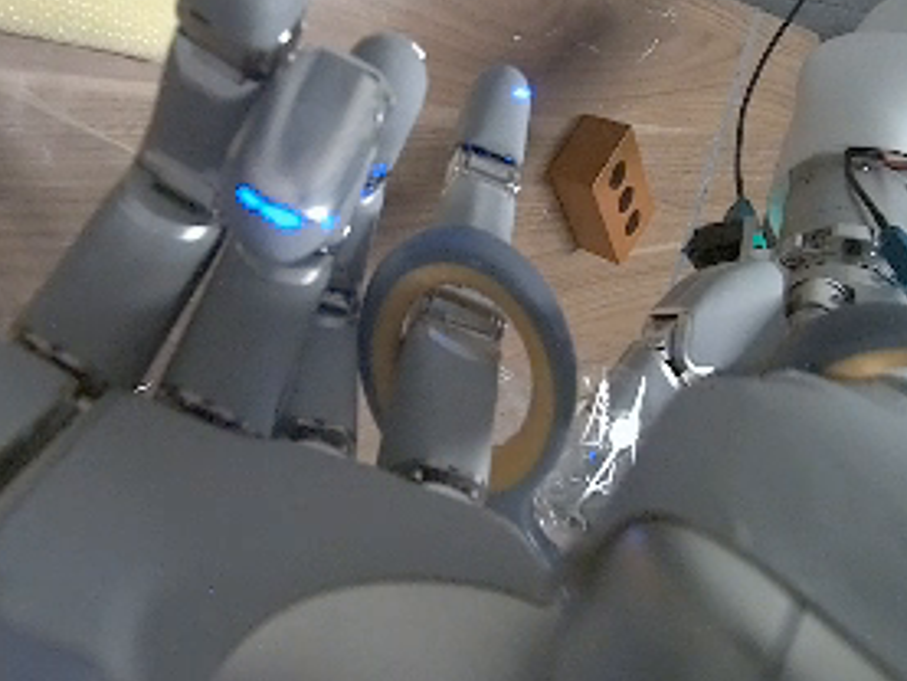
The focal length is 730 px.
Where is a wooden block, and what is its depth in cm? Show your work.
Location: (594, 168)
Edges: (578, 120), (625, 260)
Apparent size = sqrt((625 - 578)^2 + (260 - 120)^2) = 148 px
True size ≈ 11.3 cm
Depth = focal length * true size / apparent size = 730 * 11.3 / 148 = 55.7 cm
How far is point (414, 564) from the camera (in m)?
0.065
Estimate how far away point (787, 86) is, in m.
0.811
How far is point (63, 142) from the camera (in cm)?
28.4
